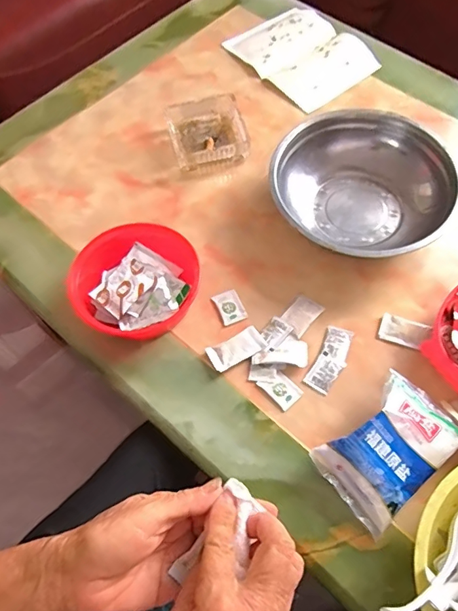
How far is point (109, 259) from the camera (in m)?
0.611
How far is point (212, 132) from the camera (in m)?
0.767
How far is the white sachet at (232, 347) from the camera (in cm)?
62.0
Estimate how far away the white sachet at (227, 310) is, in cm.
65.4
